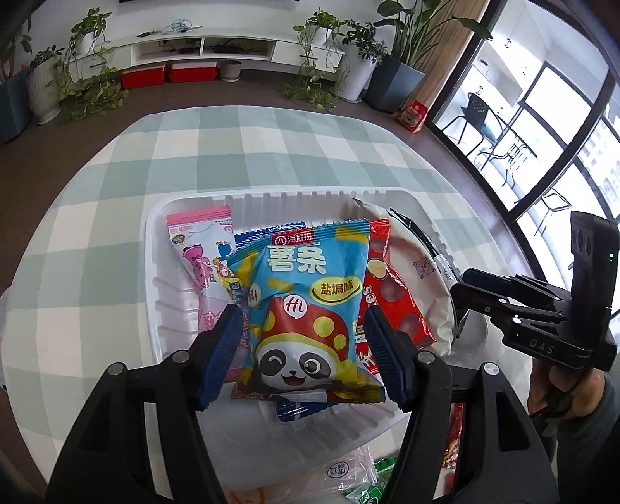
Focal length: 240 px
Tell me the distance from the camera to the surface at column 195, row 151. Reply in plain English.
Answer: Around 9.6 inches.
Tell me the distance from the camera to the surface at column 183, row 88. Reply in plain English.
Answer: Around 52.6 inches.
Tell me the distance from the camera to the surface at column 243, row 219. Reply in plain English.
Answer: Around 7.9 inches.
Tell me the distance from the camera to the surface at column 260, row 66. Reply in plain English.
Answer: Around 67.0 inches.
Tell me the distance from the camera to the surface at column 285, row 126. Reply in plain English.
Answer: Around 12.5 inches.
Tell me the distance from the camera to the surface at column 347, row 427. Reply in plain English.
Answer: Around 5.1 inches.
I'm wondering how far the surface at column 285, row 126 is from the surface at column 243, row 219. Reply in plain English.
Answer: Just about 7.7 inches.
